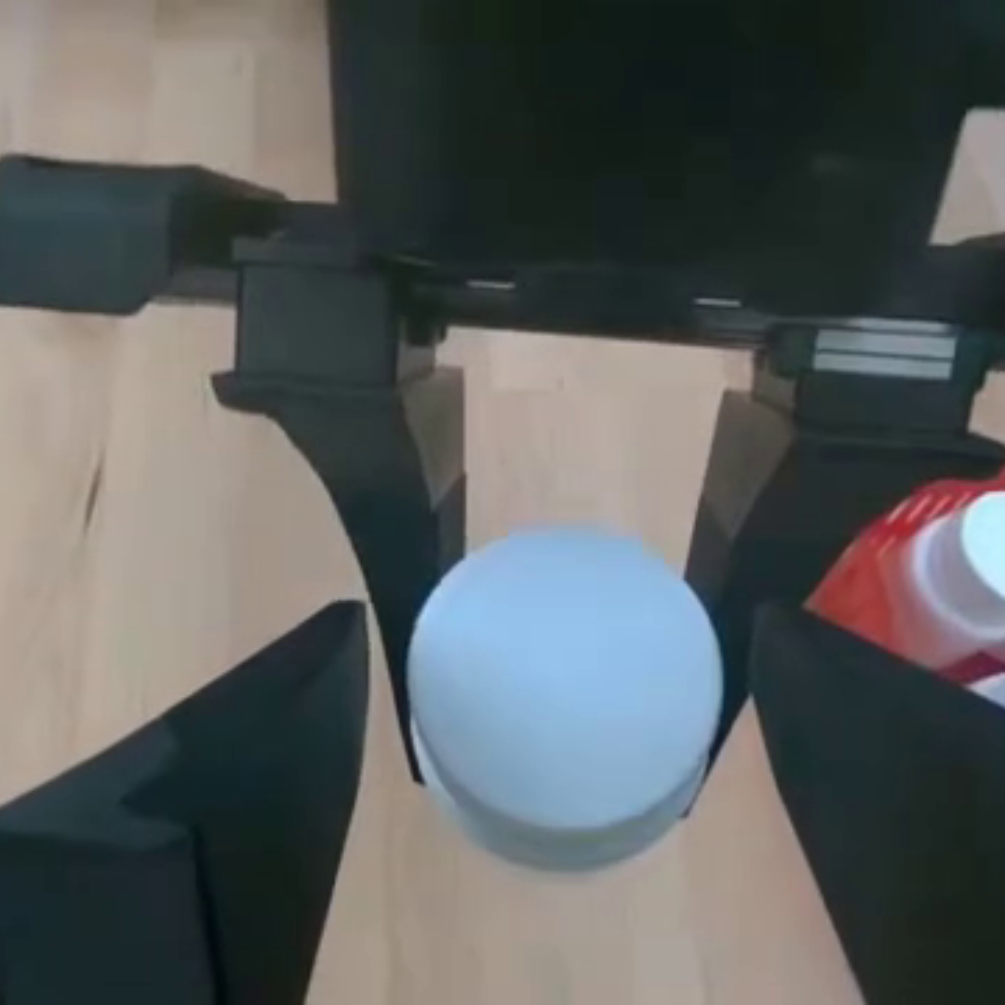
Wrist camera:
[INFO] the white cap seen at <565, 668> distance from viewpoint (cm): 10.2
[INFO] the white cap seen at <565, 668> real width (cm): 3.4
